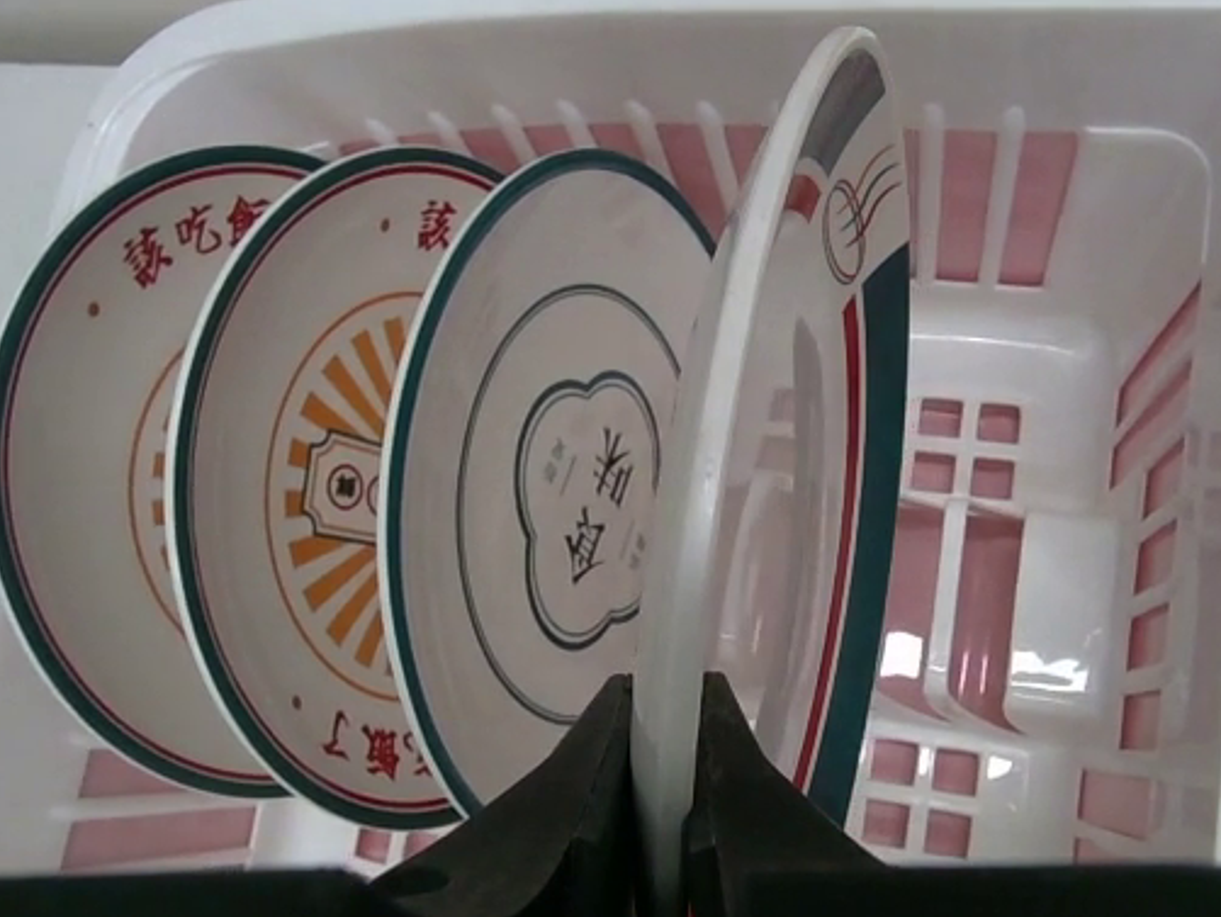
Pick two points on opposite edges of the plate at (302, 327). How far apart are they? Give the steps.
Real size ≈ 14.3 cm
Edges: (300, 795), (344, 161)
Apparent size = sqrt((344 - 300)^2 + (795 - 161)^2) = 636 px
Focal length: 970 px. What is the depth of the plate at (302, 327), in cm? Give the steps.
Depth = focal length * real size / apparent size = 970 * 14.3 / 636 = 21.8 cm
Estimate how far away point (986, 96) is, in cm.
23.6
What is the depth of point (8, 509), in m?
0.203
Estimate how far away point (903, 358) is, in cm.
23.1
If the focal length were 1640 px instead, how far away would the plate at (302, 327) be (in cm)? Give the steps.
Depth = focal length * real size / apparent size = 1640 * 14.3 / 636 = 36.9 cm
